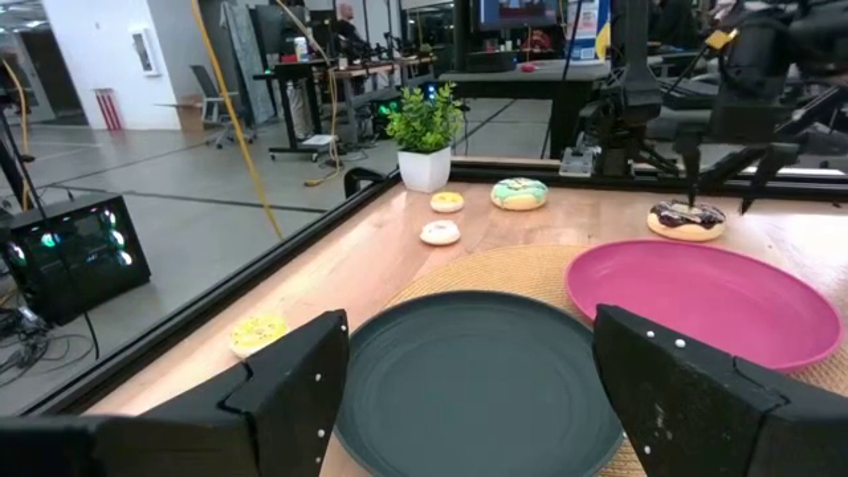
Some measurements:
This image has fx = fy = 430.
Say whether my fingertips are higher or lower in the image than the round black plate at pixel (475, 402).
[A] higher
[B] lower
A
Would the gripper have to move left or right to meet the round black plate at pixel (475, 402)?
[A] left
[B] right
B
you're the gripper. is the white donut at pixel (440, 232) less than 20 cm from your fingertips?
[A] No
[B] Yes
A
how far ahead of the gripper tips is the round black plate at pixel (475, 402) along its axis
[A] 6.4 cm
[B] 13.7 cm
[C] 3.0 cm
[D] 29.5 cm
B
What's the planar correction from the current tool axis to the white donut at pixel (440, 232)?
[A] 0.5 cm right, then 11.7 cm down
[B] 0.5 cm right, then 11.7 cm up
A
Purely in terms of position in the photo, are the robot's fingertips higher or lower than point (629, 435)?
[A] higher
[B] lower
A
